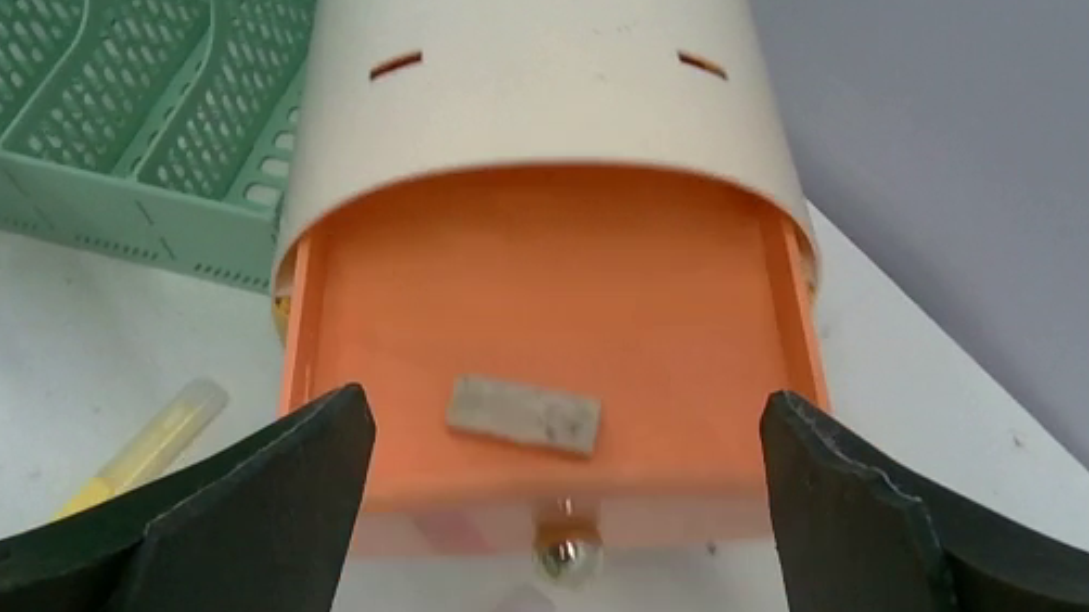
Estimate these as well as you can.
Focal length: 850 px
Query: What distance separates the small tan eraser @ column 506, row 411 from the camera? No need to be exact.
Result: Maybe 30 centimeters.
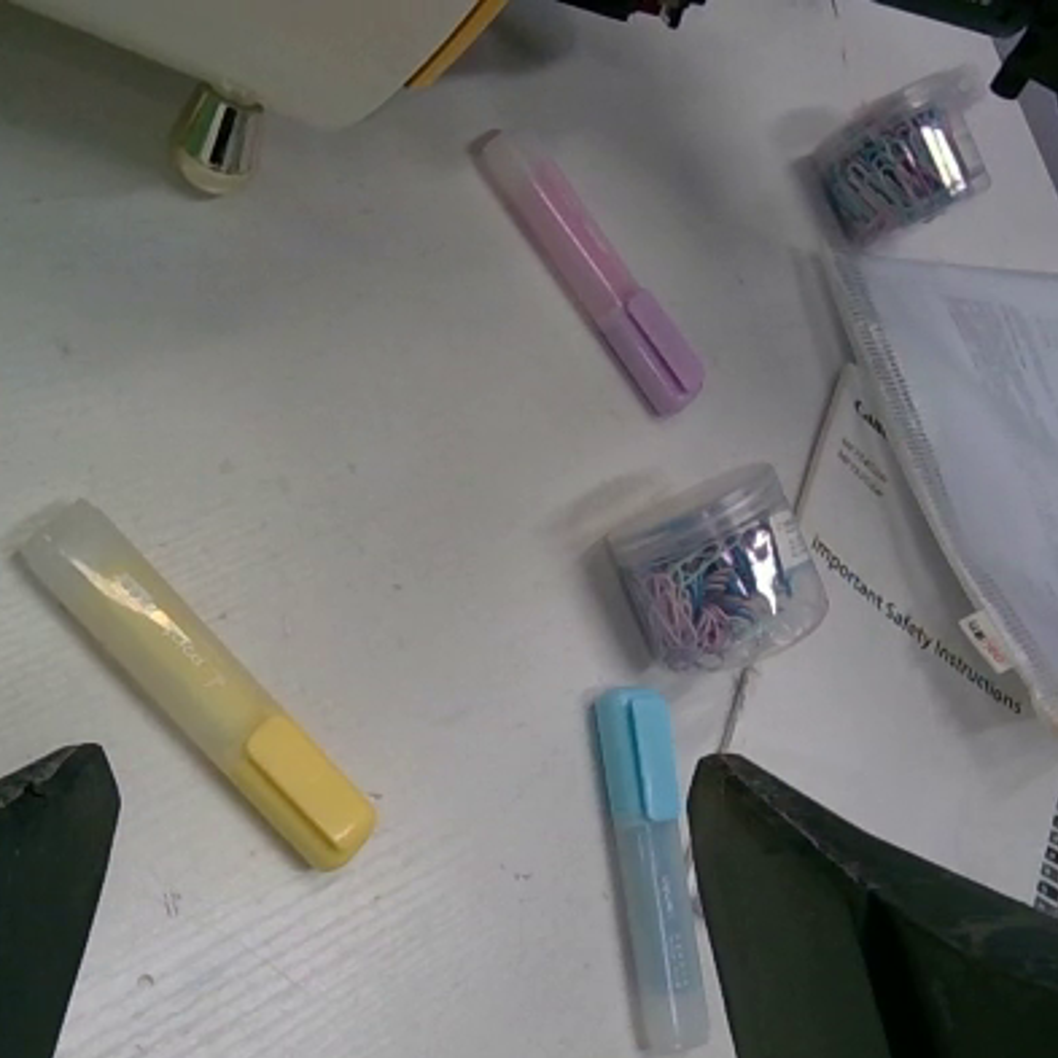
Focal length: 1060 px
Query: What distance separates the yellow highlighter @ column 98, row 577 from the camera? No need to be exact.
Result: Maybe 27 centimeters.
